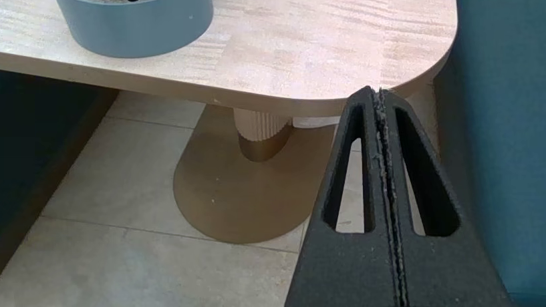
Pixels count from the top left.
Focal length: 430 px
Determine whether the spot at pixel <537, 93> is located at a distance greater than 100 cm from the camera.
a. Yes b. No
b

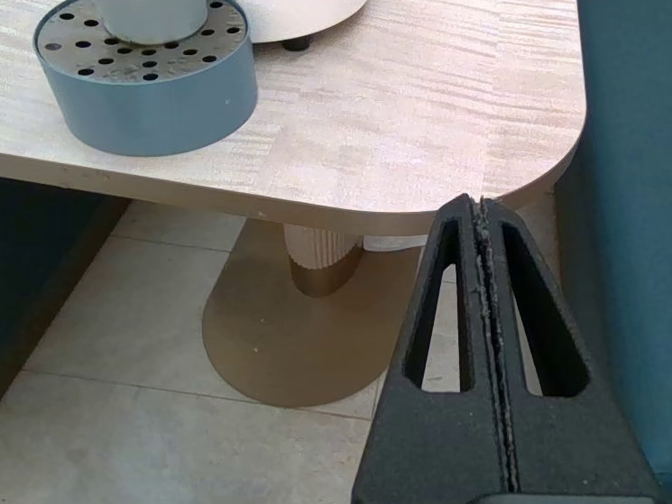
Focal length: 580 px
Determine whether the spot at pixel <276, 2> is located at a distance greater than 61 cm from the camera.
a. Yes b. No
b

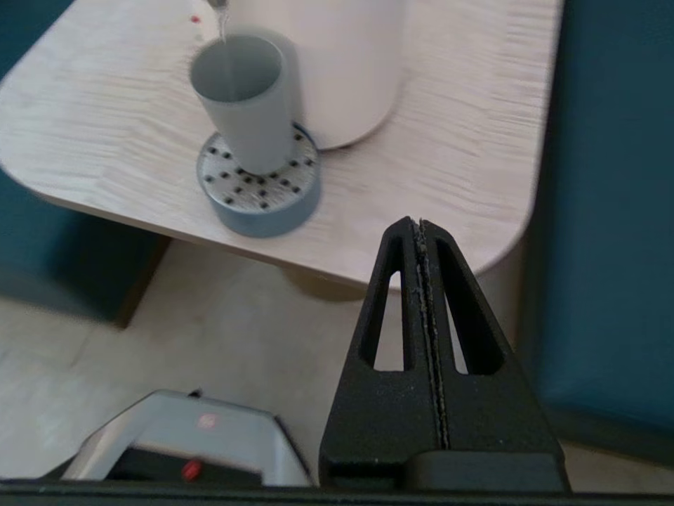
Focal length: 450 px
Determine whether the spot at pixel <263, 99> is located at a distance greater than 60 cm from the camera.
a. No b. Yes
a

